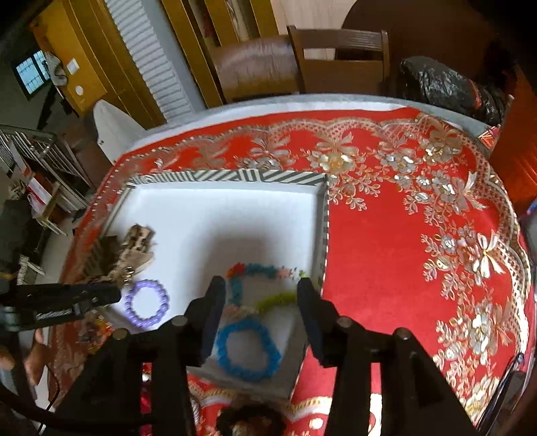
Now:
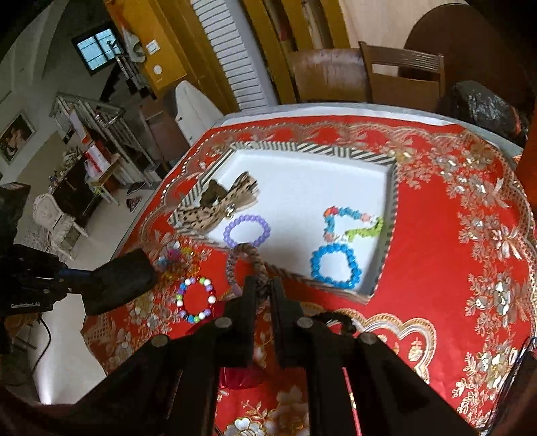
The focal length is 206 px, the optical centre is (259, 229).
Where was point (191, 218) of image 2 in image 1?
hidden
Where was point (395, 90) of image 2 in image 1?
[332, 75]
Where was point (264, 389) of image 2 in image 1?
out of view
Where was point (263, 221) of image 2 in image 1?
[161, 288]
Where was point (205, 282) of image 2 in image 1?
hidden
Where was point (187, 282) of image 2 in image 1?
hidden
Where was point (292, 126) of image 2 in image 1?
[200, 141]
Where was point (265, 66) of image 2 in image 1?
[188, 68]
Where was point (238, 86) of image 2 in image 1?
[160, 95]
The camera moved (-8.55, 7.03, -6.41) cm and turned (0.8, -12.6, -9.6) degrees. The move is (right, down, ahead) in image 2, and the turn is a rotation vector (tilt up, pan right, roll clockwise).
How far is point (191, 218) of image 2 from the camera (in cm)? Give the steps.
Match in image 1: hidden, so can't triangulate
Depth by eye ≈ 31.1 cm
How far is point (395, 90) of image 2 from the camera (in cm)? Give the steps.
Match in image 1: (332, 75)
Lens distortion: too large to triangulate
Depth by eye ≈ 56.6 cm
